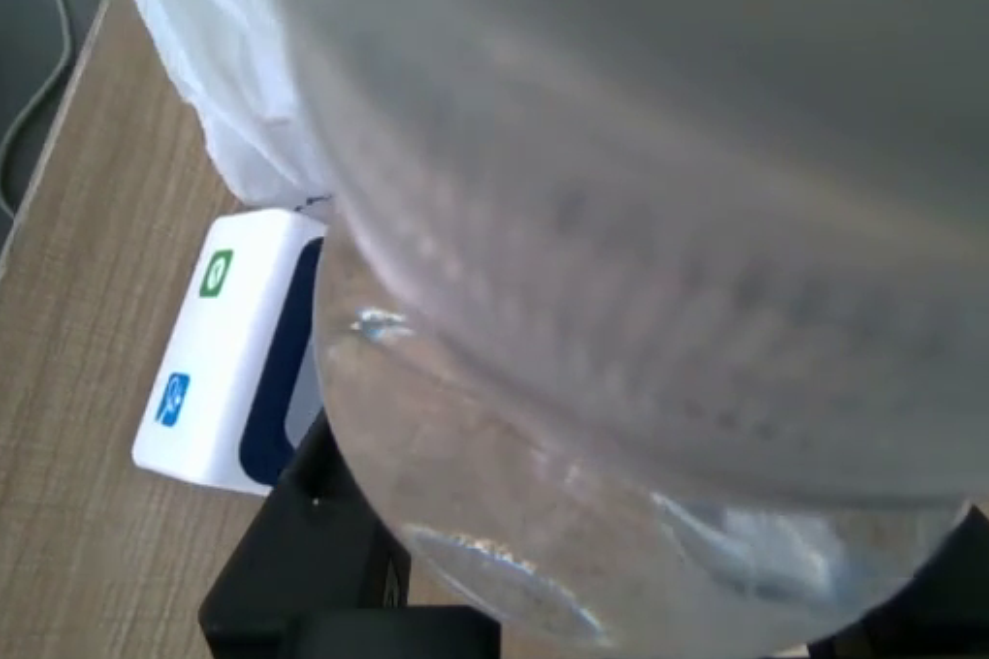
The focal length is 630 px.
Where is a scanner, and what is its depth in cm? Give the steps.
Pixel: (225, 367)
Edge pixels: (205, 484), (300, 216)
Span in pixels = √((300 − 205)² + (484 − 216)²) = 284 px
Physical span ≈ 10.6 cm
Depth = focal length × physical span / span in pixels = 630 × 10.6 / 284 = 23.5 cm
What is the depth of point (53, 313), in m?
0.229
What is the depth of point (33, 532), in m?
0.222
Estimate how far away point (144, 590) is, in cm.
24.5
